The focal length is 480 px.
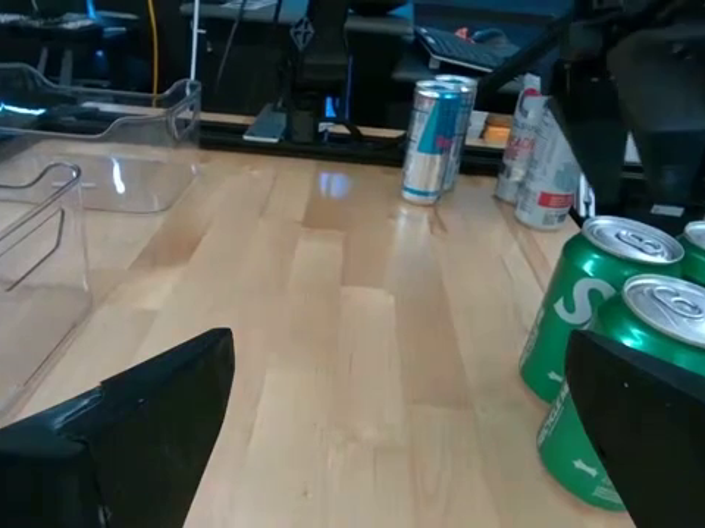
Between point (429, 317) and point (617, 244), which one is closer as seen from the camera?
point (617, 244)

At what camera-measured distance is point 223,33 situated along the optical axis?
97.3 centimetres

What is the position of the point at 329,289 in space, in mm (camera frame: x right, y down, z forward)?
(-21, 23, 421)

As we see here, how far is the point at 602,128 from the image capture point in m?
0.295

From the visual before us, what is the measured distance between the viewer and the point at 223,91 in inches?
40.14

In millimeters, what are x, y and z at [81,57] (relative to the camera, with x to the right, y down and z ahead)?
(-1272, -968, 2189)

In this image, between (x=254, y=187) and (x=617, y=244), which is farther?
(x=254, y=187)

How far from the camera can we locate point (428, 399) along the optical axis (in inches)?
12.80

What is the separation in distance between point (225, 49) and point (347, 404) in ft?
2.949

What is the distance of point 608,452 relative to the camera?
0.294 feet

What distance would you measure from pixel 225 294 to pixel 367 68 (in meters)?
0.804

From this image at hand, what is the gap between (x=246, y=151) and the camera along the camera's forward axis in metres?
0.684

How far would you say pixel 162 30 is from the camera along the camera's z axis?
247.7cm

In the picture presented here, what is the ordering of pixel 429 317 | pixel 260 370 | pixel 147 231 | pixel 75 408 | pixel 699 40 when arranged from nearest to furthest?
pixel 75 408, pixel 699 40, pixel 260 370, pixel 429 317, pixel 147 231

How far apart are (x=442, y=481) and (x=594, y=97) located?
24.9 cm

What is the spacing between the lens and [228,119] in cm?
76.9

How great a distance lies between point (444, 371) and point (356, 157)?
41.6 cm

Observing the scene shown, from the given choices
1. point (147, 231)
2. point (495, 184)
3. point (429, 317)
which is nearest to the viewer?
point (429, 317)

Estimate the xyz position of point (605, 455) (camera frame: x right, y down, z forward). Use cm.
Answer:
(4.8, 3.7, 9.1)

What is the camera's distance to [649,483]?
0.079m

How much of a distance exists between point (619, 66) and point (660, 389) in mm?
183

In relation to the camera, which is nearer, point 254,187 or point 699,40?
point 699,40

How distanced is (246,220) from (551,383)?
0.337m
